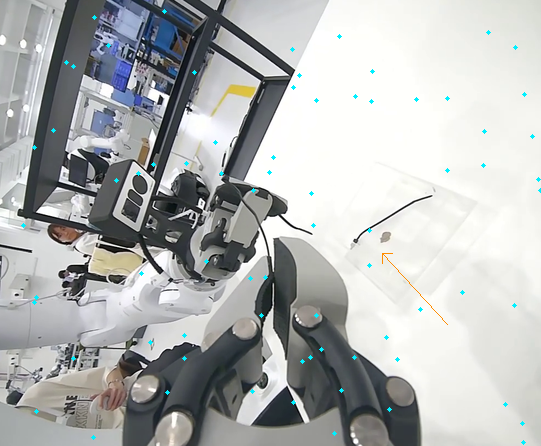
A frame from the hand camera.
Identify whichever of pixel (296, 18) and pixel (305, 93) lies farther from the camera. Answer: pixel (296, 18)
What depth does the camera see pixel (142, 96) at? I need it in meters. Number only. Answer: 4.10
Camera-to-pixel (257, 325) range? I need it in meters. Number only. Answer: 0.08
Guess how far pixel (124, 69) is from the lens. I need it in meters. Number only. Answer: 3.95
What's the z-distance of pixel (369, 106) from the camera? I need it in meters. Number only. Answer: 0.37
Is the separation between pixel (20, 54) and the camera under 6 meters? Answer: yes
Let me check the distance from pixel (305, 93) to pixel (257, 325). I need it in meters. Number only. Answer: 0.53
